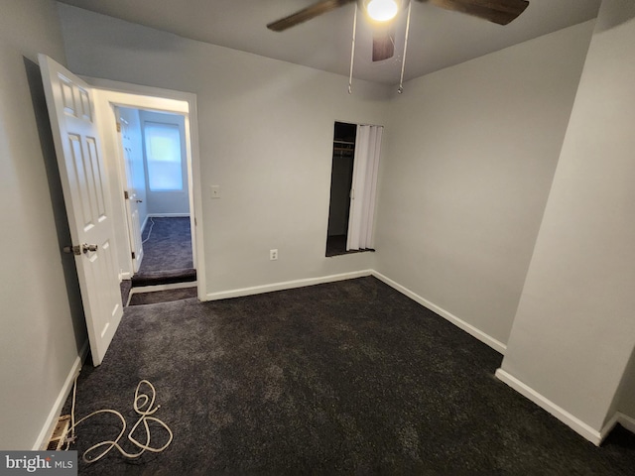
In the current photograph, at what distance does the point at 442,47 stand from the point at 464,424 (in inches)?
106

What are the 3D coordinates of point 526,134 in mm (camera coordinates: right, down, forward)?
(1589, -789, 2014)

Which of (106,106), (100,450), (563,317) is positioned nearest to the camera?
(100,450)

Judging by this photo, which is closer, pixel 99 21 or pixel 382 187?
pixel 99 21

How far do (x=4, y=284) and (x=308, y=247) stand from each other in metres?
2.46

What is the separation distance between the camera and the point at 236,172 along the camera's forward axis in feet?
8.68

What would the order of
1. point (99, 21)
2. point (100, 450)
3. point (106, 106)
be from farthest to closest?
1. point (106, 106)
2. point (99, 21)
3. point (100, 450)

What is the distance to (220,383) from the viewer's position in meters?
1.80

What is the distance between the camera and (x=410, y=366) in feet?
6.77

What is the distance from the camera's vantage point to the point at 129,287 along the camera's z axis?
3.10m

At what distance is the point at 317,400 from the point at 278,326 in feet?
2.85

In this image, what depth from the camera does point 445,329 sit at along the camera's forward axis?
2564 mm

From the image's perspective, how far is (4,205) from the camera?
115cm

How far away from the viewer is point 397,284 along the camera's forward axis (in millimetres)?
3352

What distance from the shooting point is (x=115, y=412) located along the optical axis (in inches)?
61.1

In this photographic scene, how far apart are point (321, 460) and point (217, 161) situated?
7.96 ft

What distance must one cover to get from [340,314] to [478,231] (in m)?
1.52

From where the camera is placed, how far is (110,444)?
1.38 m

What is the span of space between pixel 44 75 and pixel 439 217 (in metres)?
3.09

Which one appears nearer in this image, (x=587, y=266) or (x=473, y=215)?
(x=587, y=266)

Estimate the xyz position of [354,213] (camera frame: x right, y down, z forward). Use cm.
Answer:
(49, -32, 352)

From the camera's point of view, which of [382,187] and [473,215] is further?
[382,187]

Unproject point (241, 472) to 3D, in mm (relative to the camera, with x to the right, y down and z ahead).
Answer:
(-367, 1136, 1281)
